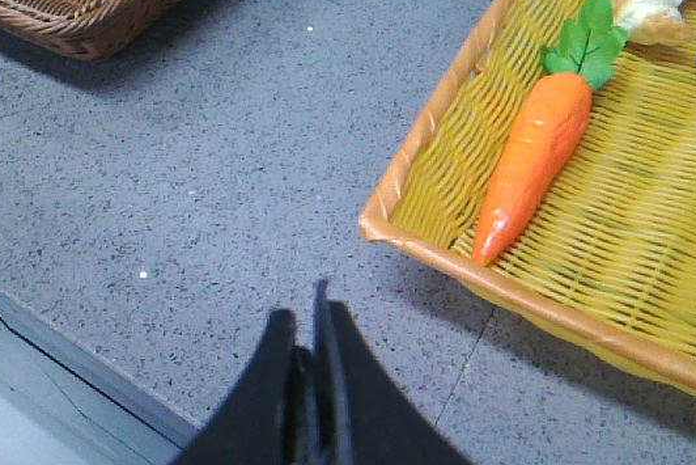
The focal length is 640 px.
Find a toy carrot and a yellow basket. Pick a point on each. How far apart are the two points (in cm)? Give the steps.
Toy carrot: at (551, 123), depth ≈ 36.9 cm
Yellow basket: at (614, 266), depth ≈ 34.6 cm
Gap across the image ≈ 8.2 cm
Depth gap = 36.9 − 34.6 = 2.3 cm
Total distance = √(gap across the image² + depth gap²) = √(8.2² + 2.3²) = 8.5 cm
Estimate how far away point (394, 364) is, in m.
0.325
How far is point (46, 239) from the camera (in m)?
0.388
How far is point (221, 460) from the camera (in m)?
0.069
